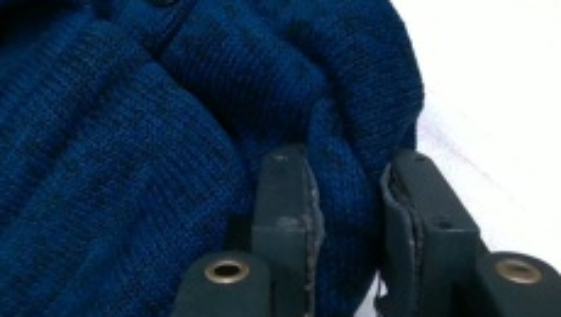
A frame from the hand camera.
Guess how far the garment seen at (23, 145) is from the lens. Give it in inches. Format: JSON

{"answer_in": 4.0}

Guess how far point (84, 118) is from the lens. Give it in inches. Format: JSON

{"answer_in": 4.0}

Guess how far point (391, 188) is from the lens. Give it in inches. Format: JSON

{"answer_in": 3.6}

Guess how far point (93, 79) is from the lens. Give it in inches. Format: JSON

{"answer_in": 4.0}

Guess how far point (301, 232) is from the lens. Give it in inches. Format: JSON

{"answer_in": 2.9}

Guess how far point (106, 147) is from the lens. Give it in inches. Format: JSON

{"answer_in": 3.8}

